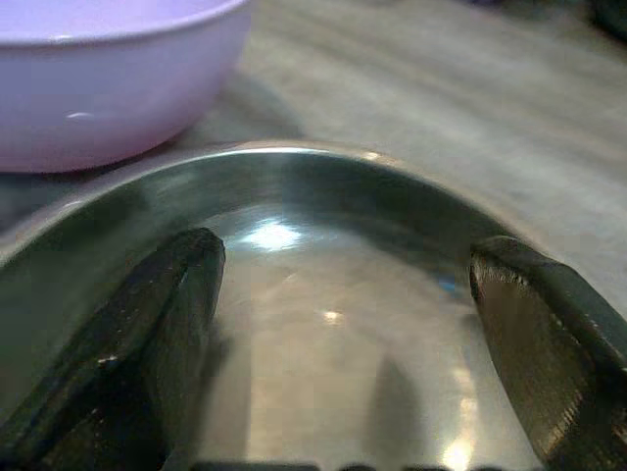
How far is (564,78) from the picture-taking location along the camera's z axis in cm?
28.6

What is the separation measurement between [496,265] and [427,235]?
47 mm

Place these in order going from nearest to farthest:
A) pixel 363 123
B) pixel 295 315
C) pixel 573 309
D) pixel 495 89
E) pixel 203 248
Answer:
pixel 573 309, pixel 203 248, pixel 295 315, pixel 363 123, pixel 495 89

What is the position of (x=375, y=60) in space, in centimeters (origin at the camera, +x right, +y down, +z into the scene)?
(3.8, -10.4, 24.3)

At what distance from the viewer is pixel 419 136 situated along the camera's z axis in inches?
7.68

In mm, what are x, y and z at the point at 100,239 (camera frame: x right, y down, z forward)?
(-57, 2, 106)

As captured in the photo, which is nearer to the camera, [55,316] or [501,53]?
[55,316]

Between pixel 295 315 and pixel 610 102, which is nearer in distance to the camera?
pixel 295 315

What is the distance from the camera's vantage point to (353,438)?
100mm

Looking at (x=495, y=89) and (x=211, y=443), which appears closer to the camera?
(x=211, y=443)

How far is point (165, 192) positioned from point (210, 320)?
42 mm

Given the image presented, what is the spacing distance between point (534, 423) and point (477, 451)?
0.034 meters

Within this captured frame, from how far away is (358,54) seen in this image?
243 millimetres

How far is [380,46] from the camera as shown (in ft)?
0.845

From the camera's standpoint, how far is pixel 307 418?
102 millimetres

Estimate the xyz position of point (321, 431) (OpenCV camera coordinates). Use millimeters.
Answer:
(2, 51, 100)

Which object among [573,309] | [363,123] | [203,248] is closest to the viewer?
[573,309]

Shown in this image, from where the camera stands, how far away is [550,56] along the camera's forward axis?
311mm

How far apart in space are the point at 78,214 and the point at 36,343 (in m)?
0.032

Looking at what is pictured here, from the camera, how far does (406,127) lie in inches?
7.83

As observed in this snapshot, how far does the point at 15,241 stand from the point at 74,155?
4.0cm

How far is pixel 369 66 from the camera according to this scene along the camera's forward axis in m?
0.236

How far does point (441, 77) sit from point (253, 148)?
17.4 centimetres
